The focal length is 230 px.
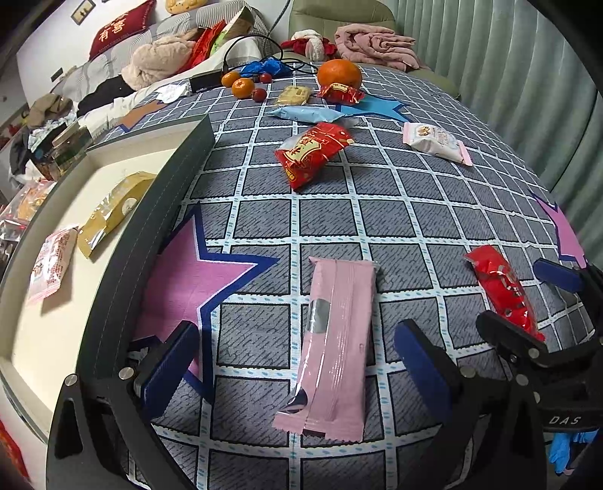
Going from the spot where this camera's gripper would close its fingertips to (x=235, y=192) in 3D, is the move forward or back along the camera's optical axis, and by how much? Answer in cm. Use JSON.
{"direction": "forward", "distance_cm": 3.6}

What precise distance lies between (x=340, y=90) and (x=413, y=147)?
13.6cm

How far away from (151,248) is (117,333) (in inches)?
2.30

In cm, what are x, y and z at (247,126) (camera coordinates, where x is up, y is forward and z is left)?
(14.8, 22.8, 5.4)

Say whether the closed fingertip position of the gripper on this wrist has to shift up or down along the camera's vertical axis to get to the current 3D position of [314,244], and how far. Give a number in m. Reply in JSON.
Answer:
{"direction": "up", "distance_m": 0.043}

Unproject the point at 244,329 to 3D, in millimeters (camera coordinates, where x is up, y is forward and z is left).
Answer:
(-37, 111, 26)

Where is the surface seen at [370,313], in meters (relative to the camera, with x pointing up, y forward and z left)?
(-0.026, 0.104, -0.035)

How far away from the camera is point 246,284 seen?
12.5 cm

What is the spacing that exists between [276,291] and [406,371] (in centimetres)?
8.0

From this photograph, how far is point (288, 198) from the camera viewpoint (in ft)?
0.530

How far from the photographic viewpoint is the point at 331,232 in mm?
144

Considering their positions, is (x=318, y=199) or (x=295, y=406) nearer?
(x=295, y=406)

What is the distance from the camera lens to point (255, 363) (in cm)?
10.2

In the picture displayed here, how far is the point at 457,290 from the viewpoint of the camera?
0.119m

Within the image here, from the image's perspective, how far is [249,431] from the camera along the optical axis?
81 millimetres

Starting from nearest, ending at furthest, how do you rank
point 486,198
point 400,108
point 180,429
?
point 180,429, point 486,198, point 400,108

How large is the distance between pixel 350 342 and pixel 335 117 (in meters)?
0.205

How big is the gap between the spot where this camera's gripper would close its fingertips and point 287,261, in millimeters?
33

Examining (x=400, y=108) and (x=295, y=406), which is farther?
(x=400, y=108)

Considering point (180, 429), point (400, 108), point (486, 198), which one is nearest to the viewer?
point (180, 429)

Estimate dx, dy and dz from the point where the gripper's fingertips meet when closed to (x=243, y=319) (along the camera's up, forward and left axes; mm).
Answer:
(3, -16, 27)

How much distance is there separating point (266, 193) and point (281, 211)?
22 millimetres

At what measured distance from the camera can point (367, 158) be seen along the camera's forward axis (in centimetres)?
18.8

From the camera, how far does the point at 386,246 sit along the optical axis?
0.138 m

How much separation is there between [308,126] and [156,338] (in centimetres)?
24.0

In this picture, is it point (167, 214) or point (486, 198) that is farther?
point (486, 198)

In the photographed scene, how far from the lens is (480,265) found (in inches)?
4.60
